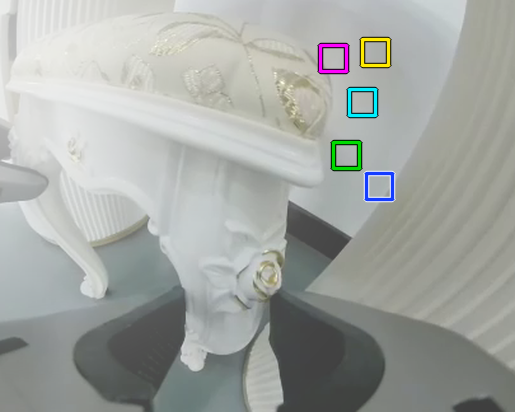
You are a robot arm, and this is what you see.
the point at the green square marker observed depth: 456 mm
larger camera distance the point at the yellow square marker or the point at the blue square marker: the point at the blue square marker
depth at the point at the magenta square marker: 365 mm
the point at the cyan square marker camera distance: 386 mm
